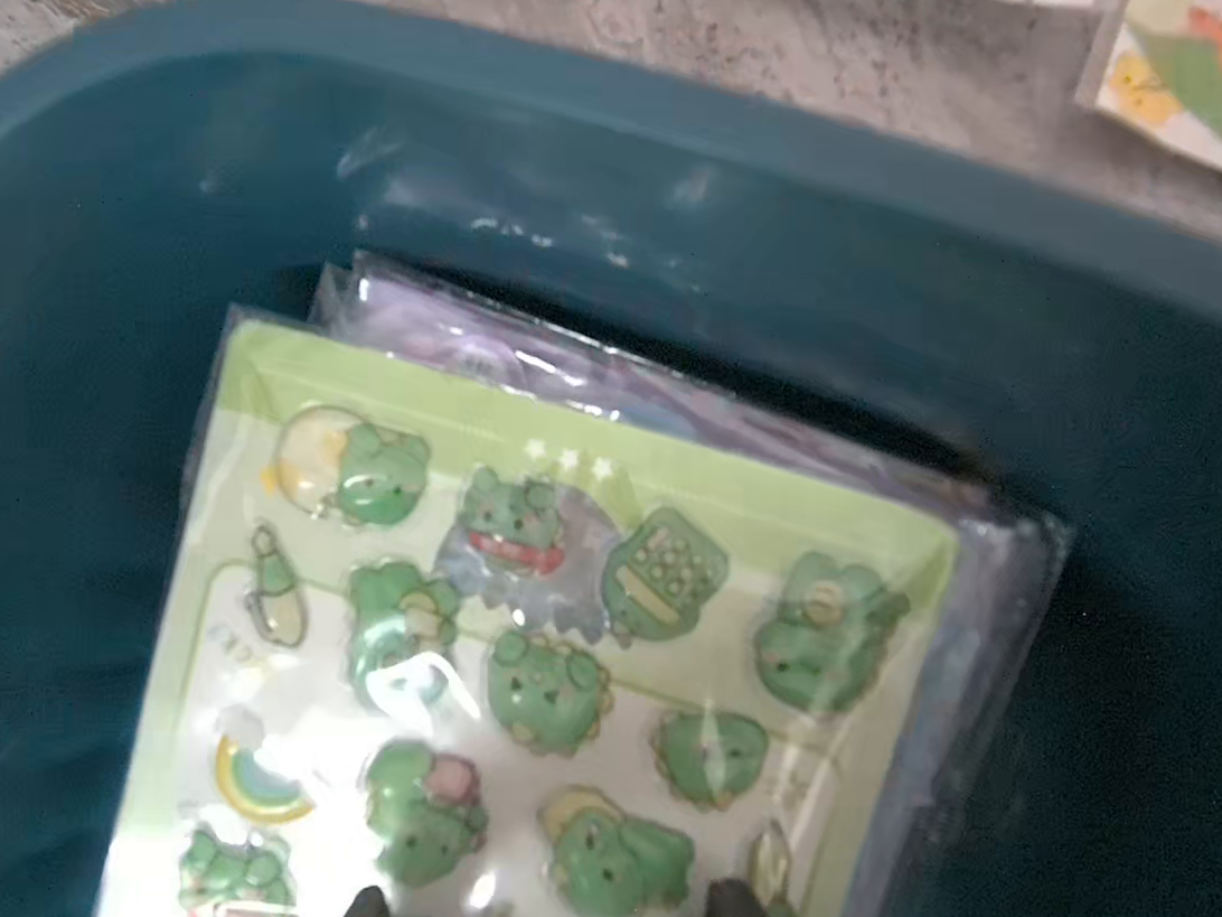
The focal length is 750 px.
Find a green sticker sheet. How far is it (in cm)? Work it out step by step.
Position in the image: (537, 657)
Edges: (135, 746), (842, 912)
Size in the image = √((842 - 135)² + (912 - 746)²) = 726 px
Real size ≈ 9.8 cm
Depth = focal length · real size / size in the image = 750 · 9.8 / 726 = 10.1 cm
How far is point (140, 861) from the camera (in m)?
0.11
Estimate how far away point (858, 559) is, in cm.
9.2
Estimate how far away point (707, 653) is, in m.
0.10
